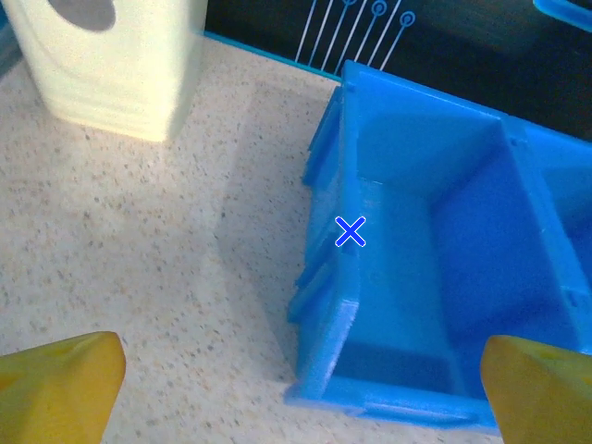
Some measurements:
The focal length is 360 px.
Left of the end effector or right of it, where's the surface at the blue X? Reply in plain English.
To grasp the surface at the blue X, the jaws have to slide right.
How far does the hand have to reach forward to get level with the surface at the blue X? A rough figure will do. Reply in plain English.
The along-axis distance from the fingertips to the surface at the blue X works out to 10 centimeters.
